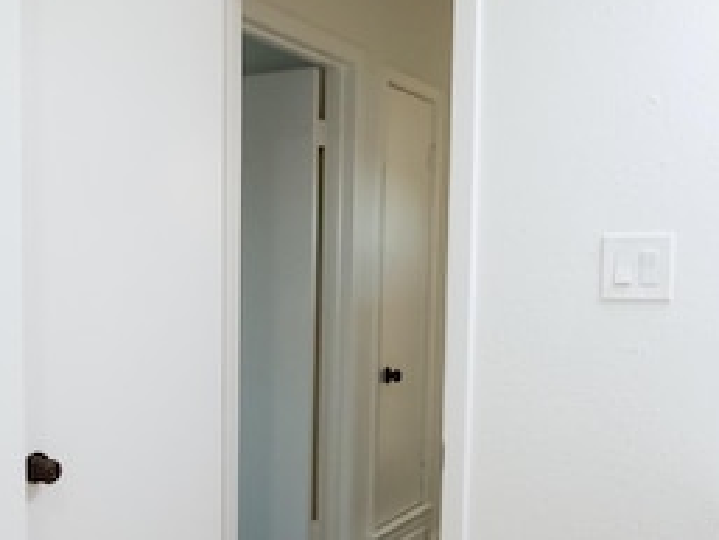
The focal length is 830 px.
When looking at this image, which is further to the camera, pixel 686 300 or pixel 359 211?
pixel 359 211

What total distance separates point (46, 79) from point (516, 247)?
1.02 meters

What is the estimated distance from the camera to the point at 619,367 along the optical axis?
167cm

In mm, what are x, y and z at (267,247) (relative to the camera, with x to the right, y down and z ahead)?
(-368, -81, 3212)

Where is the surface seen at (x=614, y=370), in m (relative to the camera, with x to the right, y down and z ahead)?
(0.49, 0.20, 1.67)

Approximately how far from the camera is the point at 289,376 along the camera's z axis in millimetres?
3145

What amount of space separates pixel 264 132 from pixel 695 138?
6.22 feet

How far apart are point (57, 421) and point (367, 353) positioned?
168cm

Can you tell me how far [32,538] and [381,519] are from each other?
6.54 feet

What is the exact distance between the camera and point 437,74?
3827 millimetres

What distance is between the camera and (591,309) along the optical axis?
1.69 metres

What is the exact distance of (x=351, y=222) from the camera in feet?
10.3

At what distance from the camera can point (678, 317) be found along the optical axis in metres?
1.63

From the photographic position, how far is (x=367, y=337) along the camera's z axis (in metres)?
3.21

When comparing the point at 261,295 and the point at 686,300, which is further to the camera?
the point at 261,295

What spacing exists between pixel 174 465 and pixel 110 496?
20 cm

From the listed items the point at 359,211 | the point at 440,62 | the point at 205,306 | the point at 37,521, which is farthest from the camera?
the point at 440,62

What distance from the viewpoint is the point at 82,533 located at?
5.60 ft

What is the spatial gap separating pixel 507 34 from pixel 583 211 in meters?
0.40

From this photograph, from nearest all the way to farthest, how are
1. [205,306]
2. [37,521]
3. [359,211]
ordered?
[37,521]
[205,306]
[359,211]

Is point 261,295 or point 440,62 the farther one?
point 440,62

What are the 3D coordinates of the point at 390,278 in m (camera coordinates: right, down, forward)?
(0.11, 0.04, 3.40)

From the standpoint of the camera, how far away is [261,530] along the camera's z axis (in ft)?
10.6
